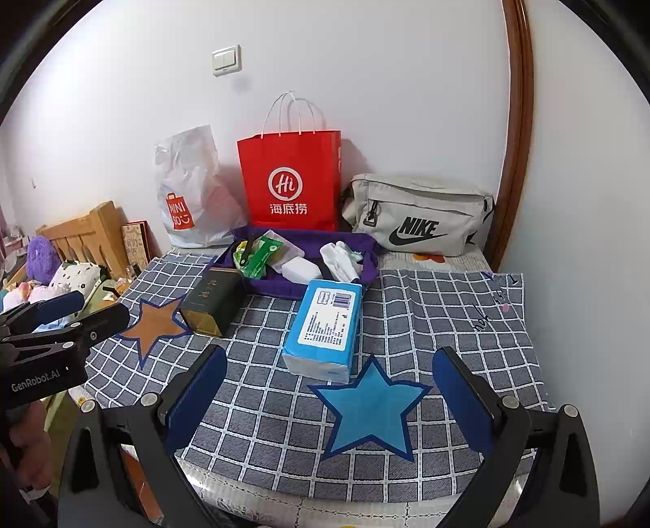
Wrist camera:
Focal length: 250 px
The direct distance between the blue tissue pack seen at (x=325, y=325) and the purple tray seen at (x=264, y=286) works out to 0.17m.
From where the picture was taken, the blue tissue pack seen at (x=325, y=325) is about 0.35m away.
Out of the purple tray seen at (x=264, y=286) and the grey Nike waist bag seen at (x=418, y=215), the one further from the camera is the grey Nike waist bag.
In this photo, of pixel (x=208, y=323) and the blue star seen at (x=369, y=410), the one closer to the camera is the blue star seen at (x=369, y=410).
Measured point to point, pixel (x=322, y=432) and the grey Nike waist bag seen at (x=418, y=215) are 0.48m apart.
